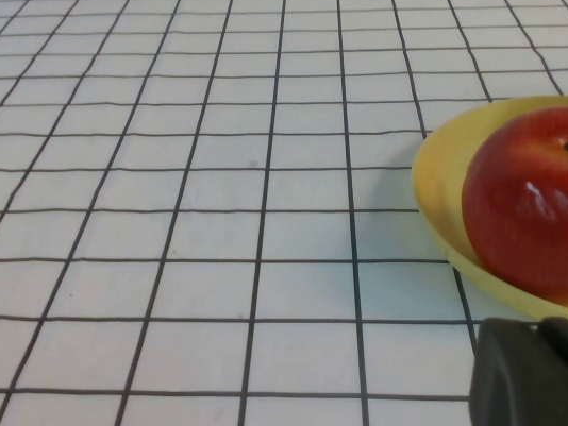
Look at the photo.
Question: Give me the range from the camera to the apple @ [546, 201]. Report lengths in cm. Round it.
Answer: 25

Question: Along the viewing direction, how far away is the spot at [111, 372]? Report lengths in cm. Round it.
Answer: 27

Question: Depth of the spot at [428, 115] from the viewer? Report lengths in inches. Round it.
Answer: 17

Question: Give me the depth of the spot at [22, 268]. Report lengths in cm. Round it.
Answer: 33

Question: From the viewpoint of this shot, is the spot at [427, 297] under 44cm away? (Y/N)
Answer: Y

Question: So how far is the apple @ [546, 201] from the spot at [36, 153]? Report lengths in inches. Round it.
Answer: 12

